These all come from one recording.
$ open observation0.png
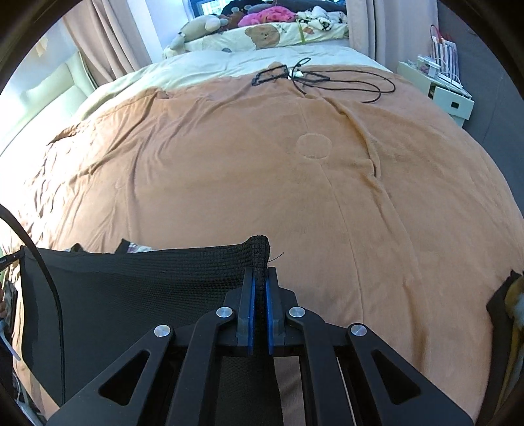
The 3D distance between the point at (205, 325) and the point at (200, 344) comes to 1.1 centimetres.
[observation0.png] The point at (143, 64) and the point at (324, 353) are 154.9 centimetres apart.
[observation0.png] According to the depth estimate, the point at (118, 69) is 86.1 centimetres from the camera.
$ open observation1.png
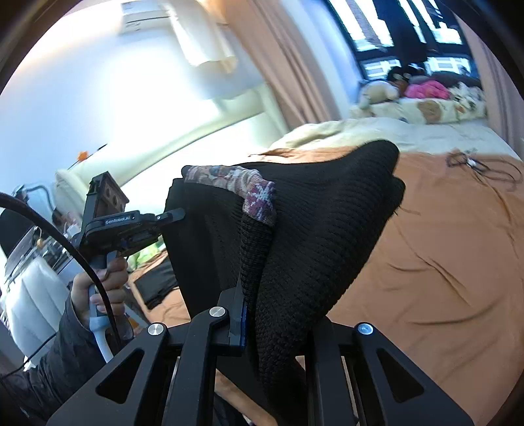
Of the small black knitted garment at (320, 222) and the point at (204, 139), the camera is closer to the small black knitted garment at (320, 222).
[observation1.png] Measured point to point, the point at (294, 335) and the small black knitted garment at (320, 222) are 4.2 centimetres apart.
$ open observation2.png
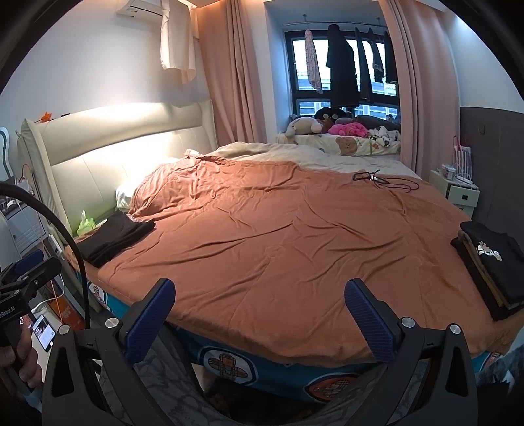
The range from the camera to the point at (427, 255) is 39.2 centimetres.
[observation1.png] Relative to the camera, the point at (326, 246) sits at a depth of 6.5 centimetres.
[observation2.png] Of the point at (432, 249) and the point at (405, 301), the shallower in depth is the point at (405, 301).
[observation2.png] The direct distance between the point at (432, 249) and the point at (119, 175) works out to 168.5 centimetres.
